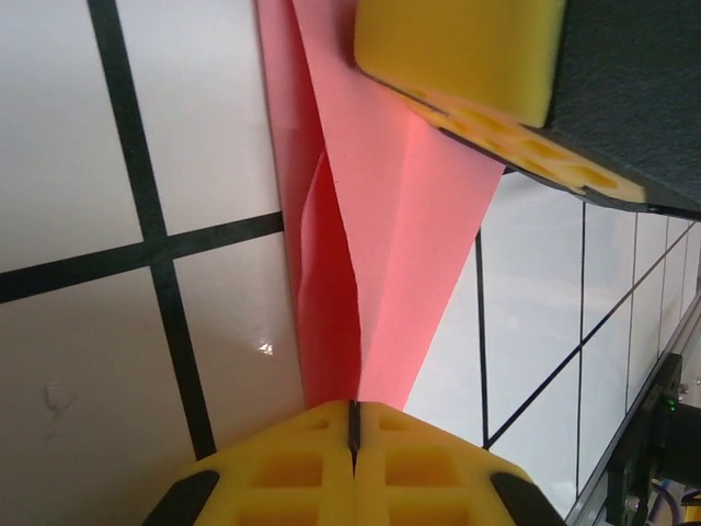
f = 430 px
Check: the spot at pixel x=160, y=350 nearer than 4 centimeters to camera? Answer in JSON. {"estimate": false}
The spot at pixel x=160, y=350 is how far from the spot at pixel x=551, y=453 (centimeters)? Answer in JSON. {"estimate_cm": 20.9}
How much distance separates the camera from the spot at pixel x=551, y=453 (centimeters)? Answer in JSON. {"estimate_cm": 21.3}
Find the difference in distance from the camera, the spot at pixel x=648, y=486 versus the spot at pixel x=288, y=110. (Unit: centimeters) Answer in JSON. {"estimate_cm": 24.2}
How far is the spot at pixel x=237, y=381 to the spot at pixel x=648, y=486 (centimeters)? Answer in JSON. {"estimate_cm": 37.7}
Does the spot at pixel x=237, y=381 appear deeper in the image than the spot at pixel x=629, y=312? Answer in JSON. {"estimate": false}
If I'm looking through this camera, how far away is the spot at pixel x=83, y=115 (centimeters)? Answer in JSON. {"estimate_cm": 6.1}
